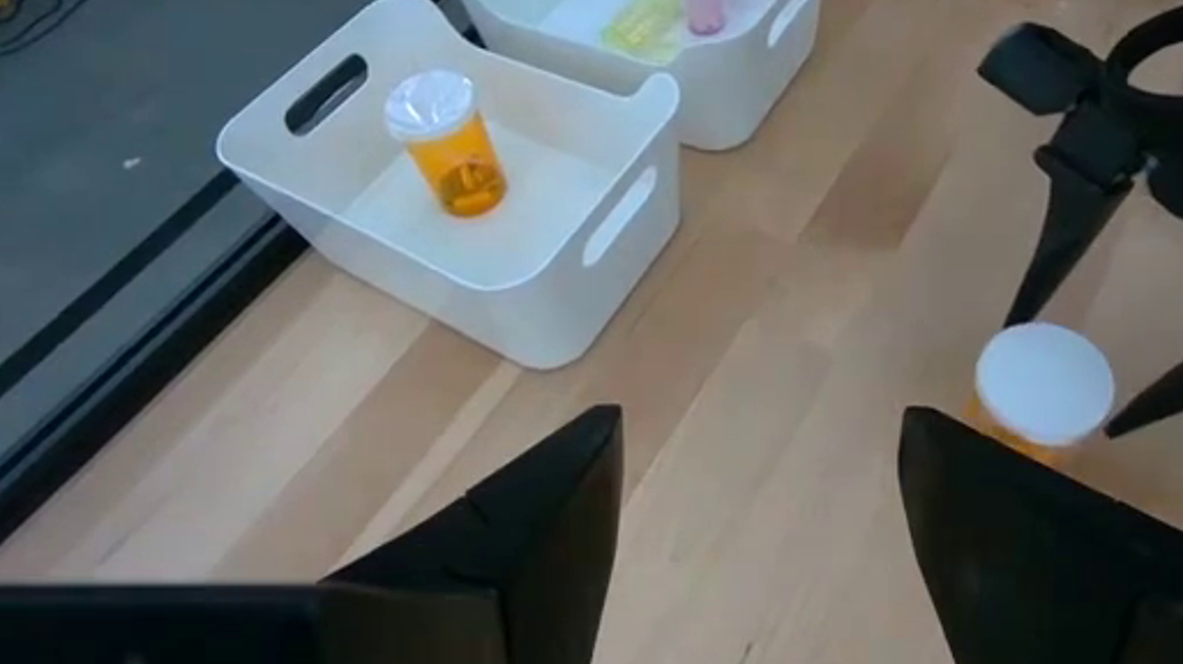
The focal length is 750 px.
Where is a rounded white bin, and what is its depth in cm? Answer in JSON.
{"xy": [533, 291], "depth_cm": 30.1}
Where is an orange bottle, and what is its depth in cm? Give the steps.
Position in the image: (436, 123)
Edge pixels: (420, 74), (468, 216)
Size in the image = √((468 − 420)² + (216 − 74)²) = 150 px
Physical size ≈ 7.6 cm
Distance = focal length × physical size ÷ size in the image = 750 × 7.6 ÷ 150 = 38.0 cm
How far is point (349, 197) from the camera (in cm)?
42.1
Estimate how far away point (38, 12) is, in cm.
230.6
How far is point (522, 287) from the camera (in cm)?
29.2
